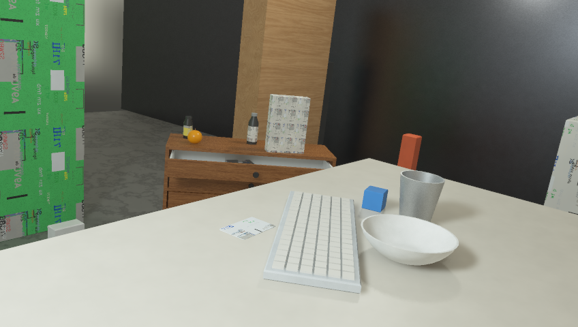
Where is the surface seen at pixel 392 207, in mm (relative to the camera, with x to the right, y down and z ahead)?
(213, 91, 1002)

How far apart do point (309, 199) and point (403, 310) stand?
1.180 feet

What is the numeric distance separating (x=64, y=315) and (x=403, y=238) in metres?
0.530

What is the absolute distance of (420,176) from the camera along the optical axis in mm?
950

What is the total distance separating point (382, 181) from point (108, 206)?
2.056m

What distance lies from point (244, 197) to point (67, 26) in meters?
1.719

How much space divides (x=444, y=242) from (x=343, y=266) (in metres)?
0.207

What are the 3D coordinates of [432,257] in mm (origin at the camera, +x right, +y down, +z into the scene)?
(208, 137, 704)

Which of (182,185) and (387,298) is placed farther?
(182,185)

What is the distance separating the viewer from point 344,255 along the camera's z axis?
0.709 meters

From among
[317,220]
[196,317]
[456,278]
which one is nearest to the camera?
[196,317]

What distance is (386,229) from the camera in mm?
825

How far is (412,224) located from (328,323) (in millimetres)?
325

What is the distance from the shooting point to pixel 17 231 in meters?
2.279

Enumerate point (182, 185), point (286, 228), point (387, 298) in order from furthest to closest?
point (182, 185) > point (286, 228) > point (387, 298)

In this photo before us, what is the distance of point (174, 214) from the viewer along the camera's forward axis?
2.735 feet

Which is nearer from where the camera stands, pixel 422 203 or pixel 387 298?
pixel 387 298

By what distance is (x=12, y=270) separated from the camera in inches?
23.62

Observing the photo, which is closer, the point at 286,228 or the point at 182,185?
the point at 286,228

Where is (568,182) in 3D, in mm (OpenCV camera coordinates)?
(1395, 97, 2422)

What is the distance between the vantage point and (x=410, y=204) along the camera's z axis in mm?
898

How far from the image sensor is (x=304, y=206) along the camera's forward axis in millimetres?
894

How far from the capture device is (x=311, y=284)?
0.642 metres
